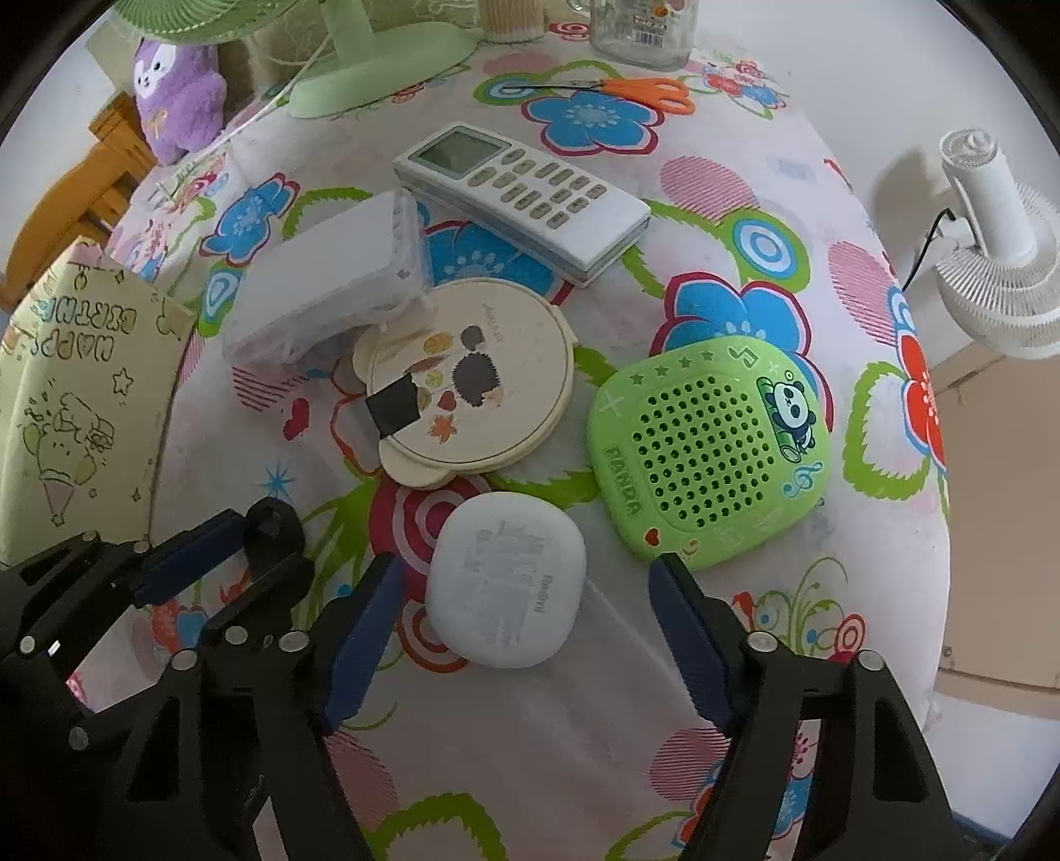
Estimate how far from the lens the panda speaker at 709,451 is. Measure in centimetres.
Looking through the camera, the panda speaker at 709,451 is about 12.4 centimetres away.
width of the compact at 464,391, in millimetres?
From the image, the width of the compact at 464,391 is estimated at 74 millimetres.
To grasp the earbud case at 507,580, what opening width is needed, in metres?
Side to side, the width of the earbud case at 507,580 is about 0.045 metres.
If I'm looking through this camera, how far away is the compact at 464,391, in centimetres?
The compact at 464,391 is at a depth of 13.4 centimetres.
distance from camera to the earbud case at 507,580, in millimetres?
The earbud case at 507,580 lies at roughly 109 millimetres from the camera.
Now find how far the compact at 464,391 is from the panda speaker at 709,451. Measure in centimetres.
A straight line from the panda speaker at 709,451 to the compact at 464,391 would be 8.3 centimetres long.
